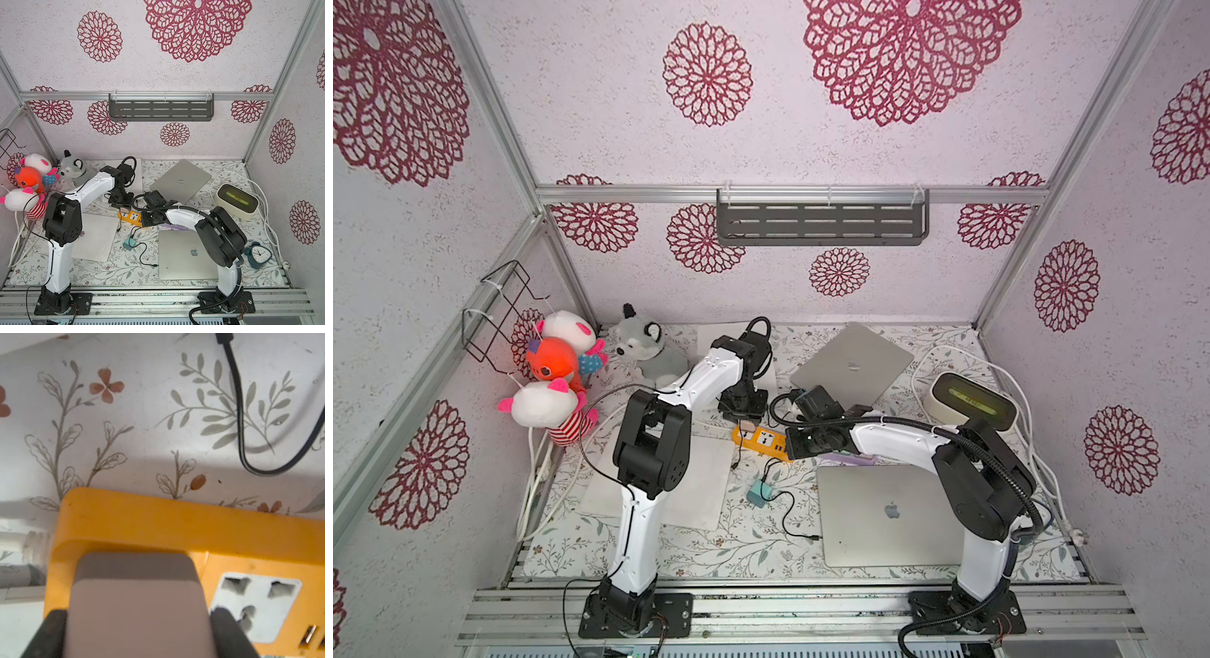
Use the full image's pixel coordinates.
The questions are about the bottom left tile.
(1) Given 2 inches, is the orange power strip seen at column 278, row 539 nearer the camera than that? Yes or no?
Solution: No.
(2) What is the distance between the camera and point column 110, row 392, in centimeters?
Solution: Around 11.0 centimeters.
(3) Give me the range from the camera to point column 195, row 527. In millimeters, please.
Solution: Around 122 millimeters.
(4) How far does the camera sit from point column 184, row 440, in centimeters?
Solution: Around 12.2 centimeters.
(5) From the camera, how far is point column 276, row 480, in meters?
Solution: Around 0.135 meters.
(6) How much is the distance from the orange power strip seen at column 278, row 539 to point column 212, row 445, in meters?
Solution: Around 0.042 meters.
